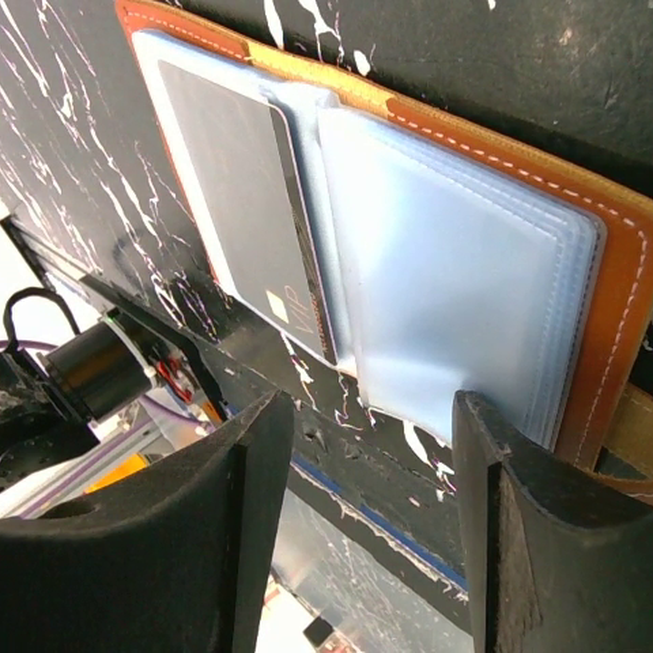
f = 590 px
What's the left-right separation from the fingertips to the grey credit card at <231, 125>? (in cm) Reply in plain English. Approximately 3.3 centimetres left.
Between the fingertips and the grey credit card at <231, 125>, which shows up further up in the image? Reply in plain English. The grey credit card at <231, 125> is further up in the image.
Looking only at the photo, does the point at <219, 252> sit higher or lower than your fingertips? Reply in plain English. In the photo, the point at <219, 252> appears higher than the fingertips.
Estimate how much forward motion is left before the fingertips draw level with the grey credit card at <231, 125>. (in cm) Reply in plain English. The grey credit card at <231, 125> is 5.0 centimetres ahead.
